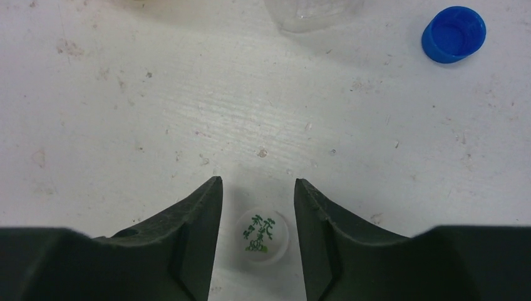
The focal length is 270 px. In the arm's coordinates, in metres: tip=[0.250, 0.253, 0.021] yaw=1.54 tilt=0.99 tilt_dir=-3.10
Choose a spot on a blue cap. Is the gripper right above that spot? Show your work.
Blue cap: pixel (453, 34)
Going straight down, the gripper lands at: (262, 183)
Offset right in the picture ~ 0.116 m
Offset up in the picture ~ 0.090 m
Picture right, in the arm's axes = (cos(yaw), sin(yaw)) = (cos(1.54), sin(1.54)) = (0.031, 1.000)
Picture up, in the arm's axes = (-sin(yaw), cos(yaw)) = (-1.000, 0.031)
Move = offset right * picture right + offset up * picture up = 0.116 * (0.031, 1.000) + 0.090 * (-1.000, 0.031) = (-0.086, 0.119) m
Target = tip + move = (0.250, 0.253) + (-0.086, 0.119) = (0.164, 0.372) m
Distance to move = sqrt((-0.086)**2 + 0.119**2) = 0.147 m
Lined up (within 0.02 m)? 0.147 >= 0.02, so no
